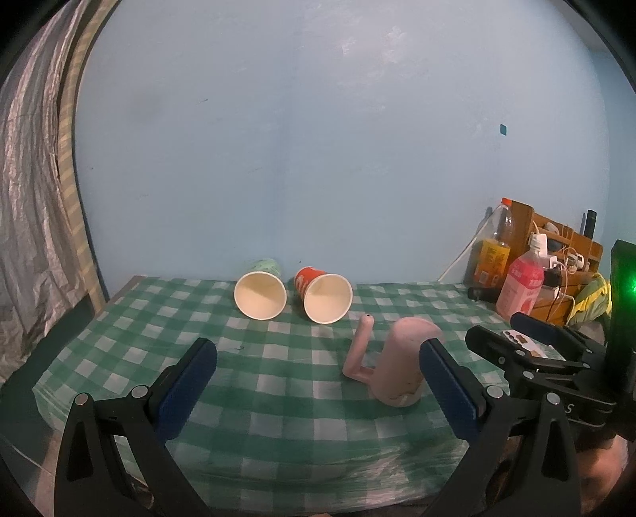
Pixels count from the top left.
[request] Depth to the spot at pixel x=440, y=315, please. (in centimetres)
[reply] About 46.9 centimetres from the camera.
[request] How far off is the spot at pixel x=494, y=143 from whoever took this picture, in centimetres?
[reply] I'd say 47.6 centimetres.
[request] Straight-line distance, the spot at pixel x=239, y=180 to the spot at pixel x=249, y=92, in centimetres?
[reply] Roughly 18.9 centimetres in a straight line.
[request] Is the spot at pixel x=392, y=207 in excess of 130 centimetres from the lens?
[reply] No
